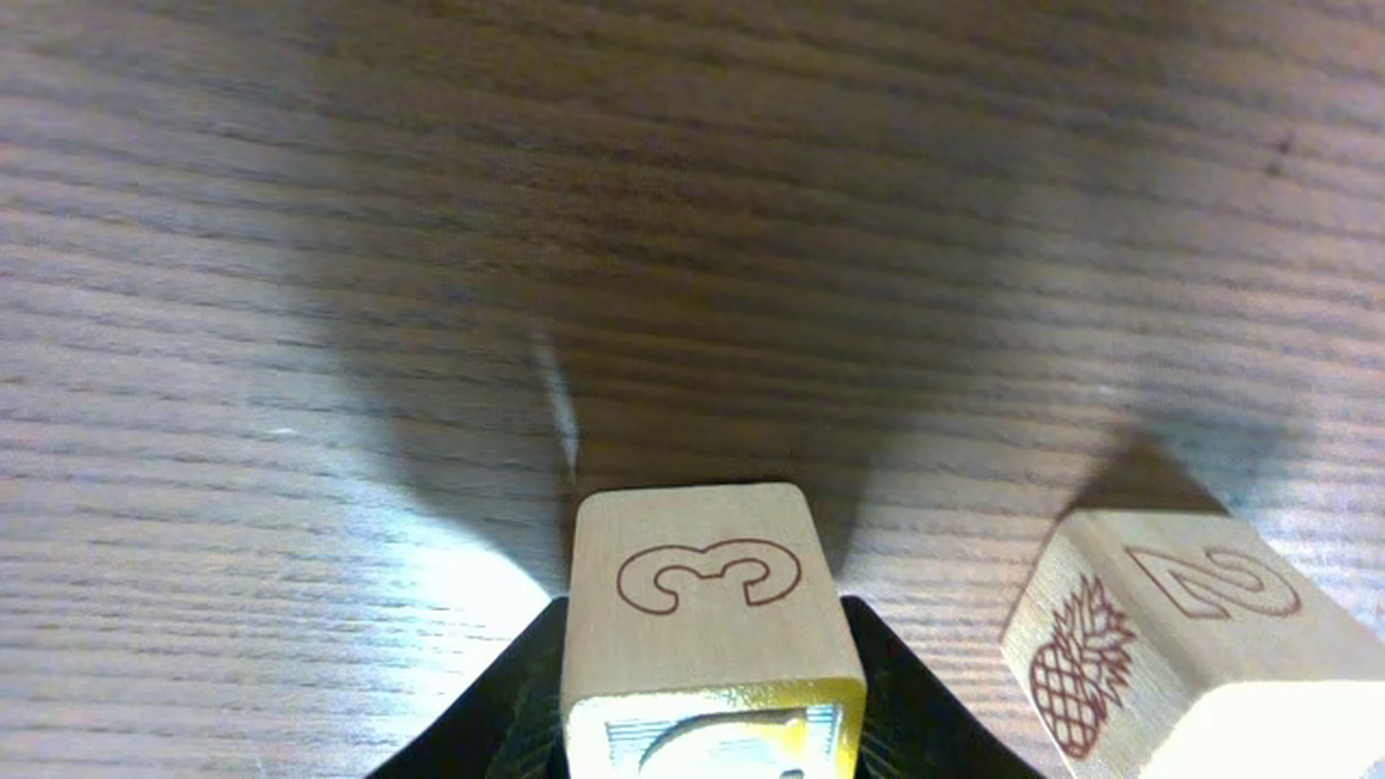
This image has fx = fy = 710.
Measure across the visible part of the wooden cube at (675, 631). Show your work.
Real span ≈ 2.9 cm
Edge pixels: (568, 631), (849, 631)
Span in the image = 849 − 568 = 281 px
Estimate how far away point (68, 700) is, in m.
0.098
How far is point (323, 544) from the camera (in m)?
0.090
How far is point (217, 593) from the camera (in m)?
0.092
